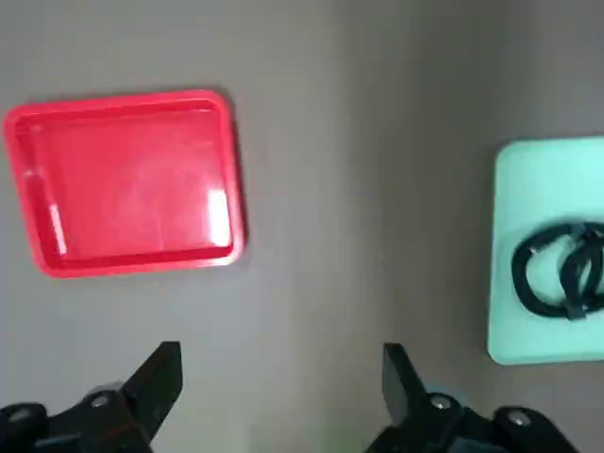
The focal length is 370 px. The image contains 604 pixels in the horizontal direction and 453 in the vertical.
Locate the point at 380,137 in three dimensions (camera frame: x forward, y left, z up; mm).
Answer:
(563, -119, 146)

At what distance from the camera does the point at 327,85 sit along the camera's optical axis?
54.7cm

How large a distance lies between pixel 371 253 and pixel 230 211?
236mm

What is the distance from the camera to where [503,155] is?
56.8cm

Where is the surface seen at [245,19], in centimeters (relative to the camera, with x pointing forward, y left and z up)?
(52.8, 8.4, 30.9)

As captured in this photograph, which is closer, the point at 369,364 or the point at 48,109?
the point at 48,109

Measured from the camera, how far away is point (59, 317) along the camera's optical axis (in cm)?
62.2

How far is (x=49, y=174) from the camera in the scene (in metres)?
0.572

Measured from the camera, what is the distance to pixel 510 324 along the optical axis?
0.626 meters

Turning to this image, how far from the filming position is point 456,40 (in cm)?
53.5

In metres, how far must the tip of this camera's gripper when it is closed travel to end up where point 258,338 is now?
0.498

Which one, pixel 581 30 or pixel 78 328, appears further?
pixel 78 328

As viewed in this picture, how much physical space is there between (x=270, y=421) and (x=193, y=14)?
0.683 m

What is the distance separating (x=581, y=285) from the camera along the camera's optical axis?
602mm

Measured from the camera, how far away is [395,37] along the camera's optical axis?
53.4 cm

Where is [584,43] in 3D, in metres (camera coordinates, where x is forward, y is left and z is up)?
(0.537, -0.414, 0.277)

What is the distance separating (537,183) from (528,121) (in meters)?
0.099

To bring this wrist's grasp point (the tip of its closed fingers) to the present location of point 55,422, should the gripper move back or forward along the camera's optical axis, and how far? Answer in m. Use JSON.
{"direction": "back", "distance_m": 0.059}

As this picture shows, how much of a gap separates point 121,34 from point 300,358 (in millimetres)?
583

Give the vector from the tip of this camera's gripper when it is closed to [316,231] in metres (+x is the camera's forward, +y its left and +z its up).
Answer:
(0.437, -0.029, 0.051)

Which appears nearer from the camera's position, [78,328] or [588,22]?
[588,22]

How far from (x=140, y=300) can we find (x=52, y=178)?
23.8 centimetres

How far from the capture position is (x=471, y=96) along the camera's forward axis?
55.2 centimetres

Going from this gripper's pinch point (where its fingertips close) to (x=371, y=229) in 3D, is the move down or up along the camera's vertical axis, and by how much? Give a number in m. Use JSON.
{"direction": "up", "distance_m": 0.054}

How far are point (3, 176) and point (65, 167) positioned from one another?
100mm
